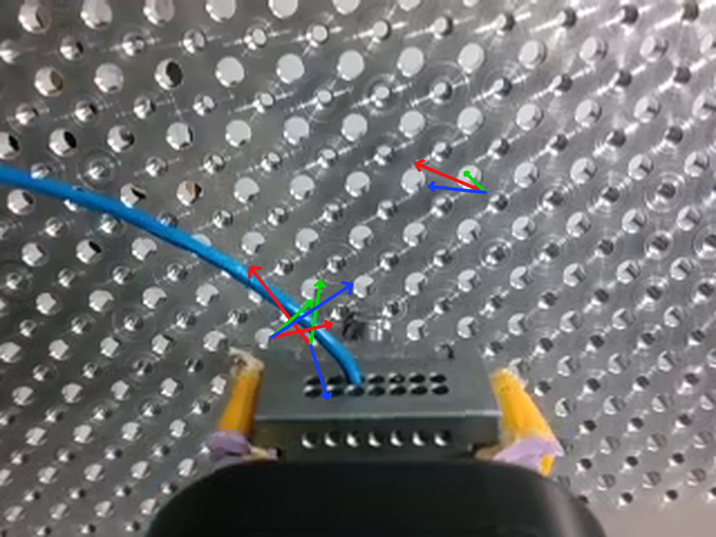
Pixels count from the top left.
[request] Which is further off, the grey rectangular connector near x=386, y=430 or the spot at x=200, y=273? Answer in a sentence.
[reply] Of the pair the grey rectangular connector near x=386, y=430 and the spot at x=200, y=273, the one farther out is the spot at x=200, y=273.
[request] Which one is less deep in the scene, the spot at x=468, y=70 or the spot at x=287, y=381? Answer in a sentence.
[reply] Measured from the camera, the closer of the spot at x=468, y=70 and the spot at x=287, y=381 is the spot at x=287, y=381.
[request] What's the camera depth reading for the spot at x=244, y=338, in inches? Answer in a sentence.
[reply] The depth of the spot at x=244, y=338 is 10.4in.
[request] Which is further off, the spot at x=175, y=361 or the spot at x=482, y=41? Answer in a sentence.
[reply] Between the spot at x=175, y=361 and the spot at x=482, y=41, the greater distance from the camera belongs to the spot at x=175, y=361.
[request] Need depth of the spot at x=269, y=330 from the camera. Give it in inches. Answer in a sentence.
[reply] Looking through the camera, the spot at x=269, y=330 is about 10.4in away.
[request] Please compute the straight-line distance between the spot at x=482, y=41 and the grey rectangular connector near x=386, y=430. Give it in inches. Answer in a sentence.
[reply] A straight line from the spot at x=482, y=41 to the grey rectangular connector near x=386, y=430 would be 6.1in long.
